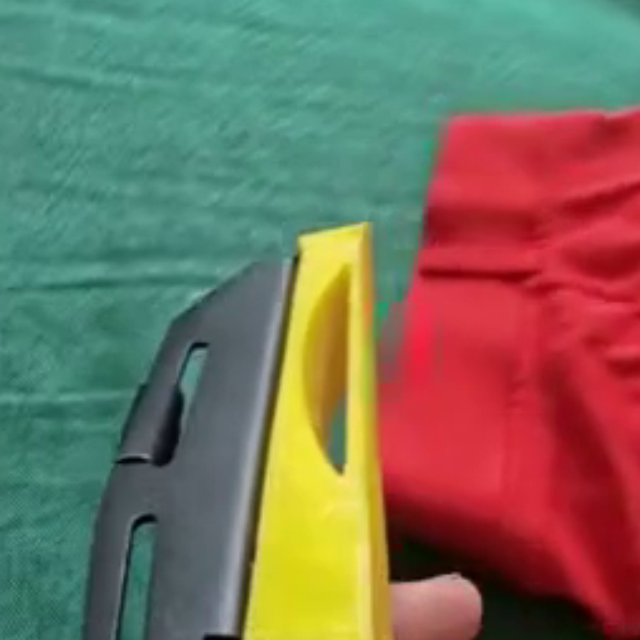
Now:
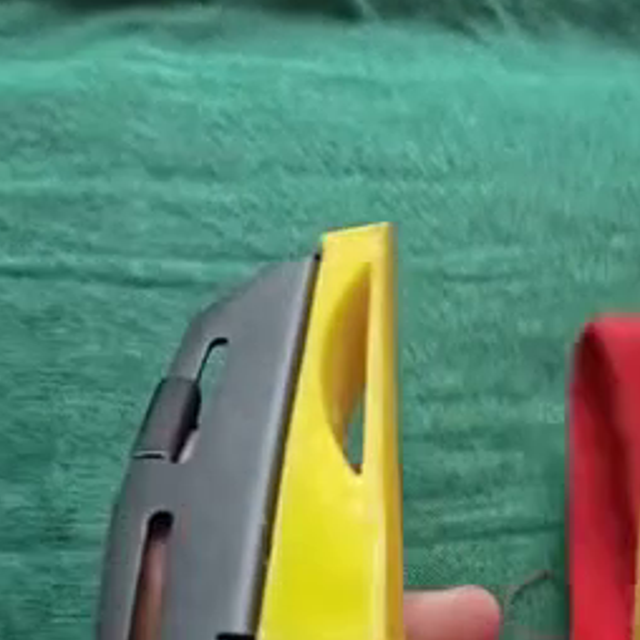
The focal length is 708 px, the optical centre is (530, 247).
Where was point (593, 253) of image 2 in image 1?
[416, 105]
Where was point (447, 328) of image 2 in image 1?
[285, 141]
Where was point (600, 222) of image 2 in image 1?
[427, 84]
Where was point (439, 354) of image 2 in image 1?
[276, 158]
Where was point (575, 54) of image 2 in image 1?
out of view
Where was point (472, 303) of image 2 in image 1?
[309, 126]
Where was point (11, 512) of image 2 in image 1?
out of view
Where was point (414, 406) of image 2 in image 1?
[249, 191]
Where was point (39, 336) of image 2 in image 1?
out of view
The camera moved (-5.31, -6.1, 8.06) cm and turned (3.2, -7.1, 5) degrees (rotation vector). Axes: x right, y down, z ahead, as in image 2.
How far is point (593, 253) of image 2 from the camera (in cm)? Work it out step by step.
In image 1: (416, 105)
Lens distortion: small
With the camera's turn undone = (416, 105) rotated by (-3.2, 7.1, -5) degrees = (495, 154)
Disparity in y = 154 − 253 = -99 px
Pixels from centre = 154 − 247 = -93 px
Depth = (focal length × move down − pixels from centre × move ahead) / disparity = (708 × (-6.1) − (-93) × 8.06) / (-99) = (-4318.8 − (-749.58)) / (-99) = -3569.22 / (-99) = 36.1 cm
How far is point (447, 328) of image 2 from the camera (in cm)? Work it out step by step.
In image 1: (285, 141)
Lens distortion: too large to triangulate
Depth ≈ 30.2 cm
